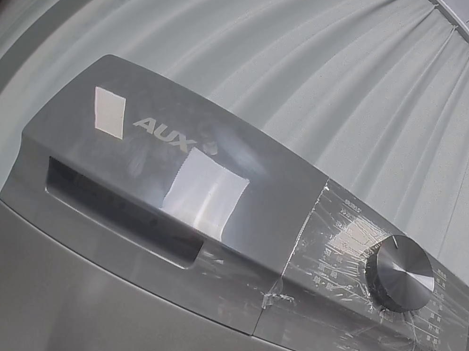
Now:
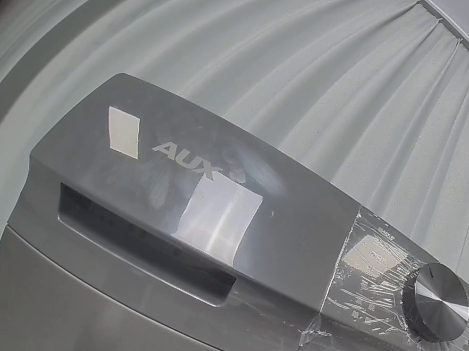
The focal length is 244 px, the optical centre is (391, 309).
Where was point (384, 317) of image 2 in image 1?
[346, 284]
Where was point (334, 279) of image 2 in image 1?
[297, 246]
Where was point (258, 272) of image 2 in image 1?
[225, 236]
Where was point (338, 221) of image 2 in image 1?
[304, 192]
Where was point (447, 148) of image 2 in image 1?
[435, 134]
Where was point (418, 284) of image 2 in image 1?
[381, 254]
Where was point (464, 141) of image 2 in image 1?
[452, 127]
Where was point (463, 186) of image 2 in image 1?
[449, 172]
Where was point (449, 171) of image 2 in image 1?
[436, 157]
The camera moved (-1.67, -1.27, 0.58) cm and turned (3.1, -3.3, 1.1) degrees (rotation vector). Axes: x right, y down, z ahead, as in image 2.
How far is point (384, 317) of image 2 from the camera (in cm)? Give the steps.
Same point in image 1: (346, 284)
Lens distortion: small
With the camera's turn undone = (346, 284) rotated by (-3.1, 3.3, -1.1) degrees = (360, 298)
Disparity in x = 360 - 384 = -24 px
Pixels from centre = 360 - 391 = -31 px
Depth = (focal length * move right - pixels from centre * move ahead) / disparity = (244 * (-1.67) - (-31) * 0.58) / (-24) = (-407.48 - (-17.98)) / (-24) = -389.5 / (-24) = 16.2 cm
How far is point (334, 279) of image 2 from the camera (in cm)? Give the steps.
Same point in image 1: (297, 246)
Lens distortion: too large to triangulate
Depth: about 14.3 cm
